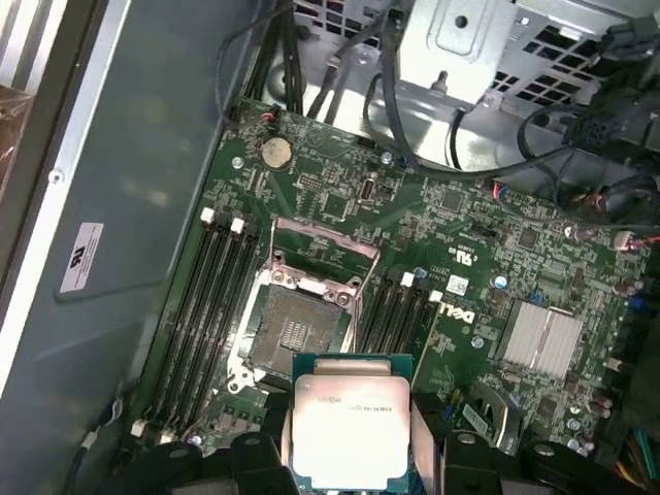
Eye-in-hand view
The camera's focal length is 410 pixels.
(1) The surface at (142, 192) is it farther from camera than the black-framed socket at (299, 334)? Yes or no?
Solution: no
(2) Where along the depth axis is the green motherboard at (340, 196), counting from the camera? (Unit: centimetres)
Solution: 28.0 cm
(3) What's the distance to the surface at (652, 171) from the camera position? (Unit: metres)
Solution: 0.227 m
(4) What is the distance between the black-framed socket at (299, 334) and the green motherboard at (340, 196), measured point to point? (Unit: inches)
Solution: 3.9 in
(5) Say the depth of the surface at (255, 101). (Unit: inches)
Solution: 11.0 in
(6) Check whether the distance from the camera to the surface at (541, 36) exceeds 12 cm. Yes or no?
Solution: yes
